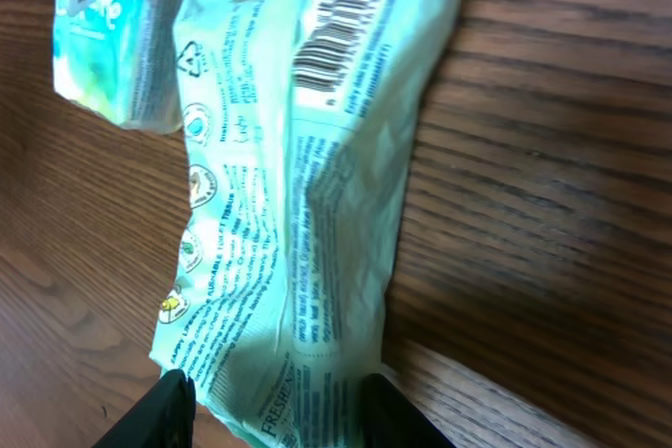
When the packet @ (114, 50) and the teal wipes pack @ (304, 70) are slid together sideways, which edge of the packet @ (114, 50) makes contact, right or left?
Right

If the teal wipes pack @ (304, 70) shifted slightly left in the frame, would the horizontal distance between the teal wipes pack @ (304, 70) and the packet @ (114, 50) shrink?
Yes

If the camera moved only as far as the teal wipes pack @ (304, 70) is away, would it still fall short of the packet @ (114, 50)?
Yes

